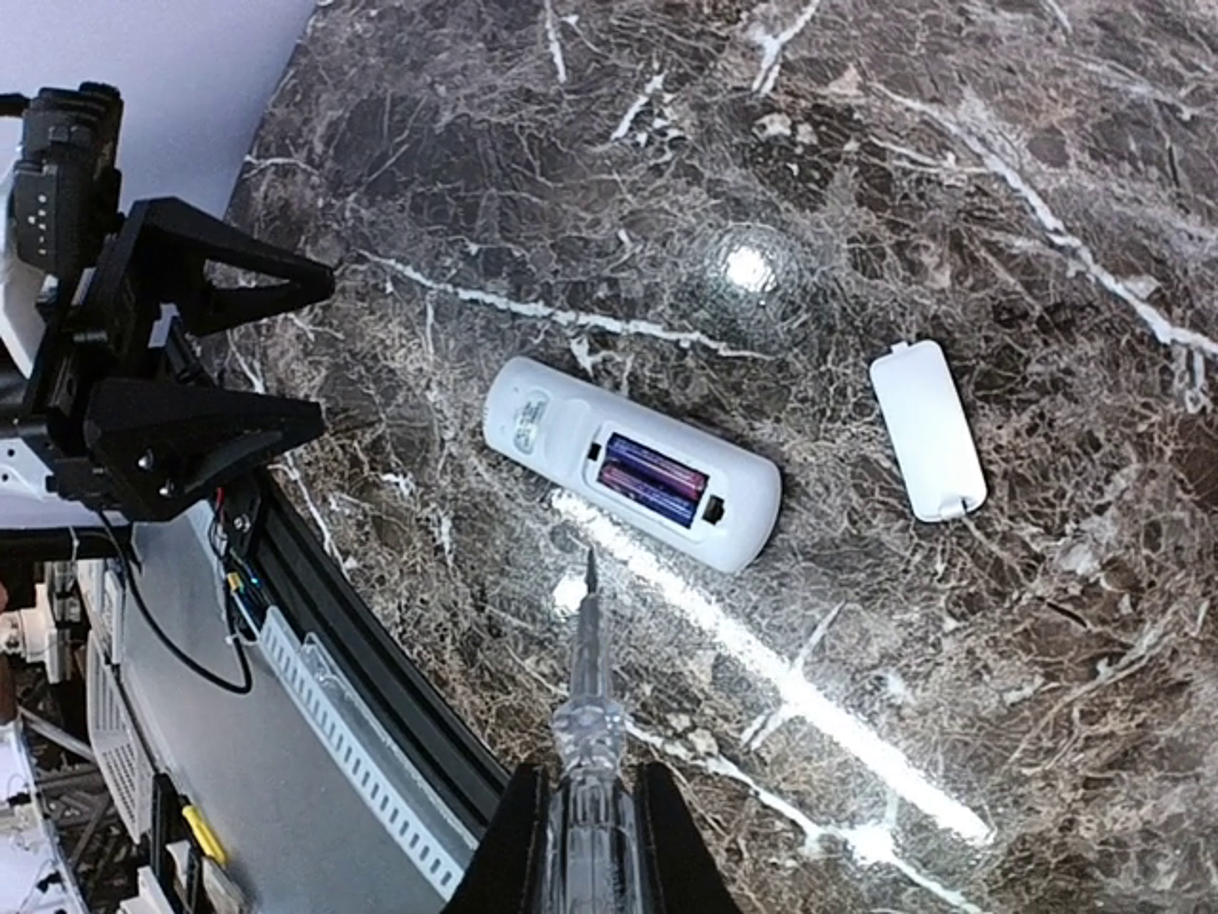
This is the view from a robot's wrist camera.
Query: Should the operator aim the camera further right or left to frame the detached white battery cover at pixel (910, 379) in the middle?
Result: Right.
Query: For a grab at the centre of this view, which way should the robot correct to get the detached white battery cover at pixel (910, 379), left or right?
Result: Right.
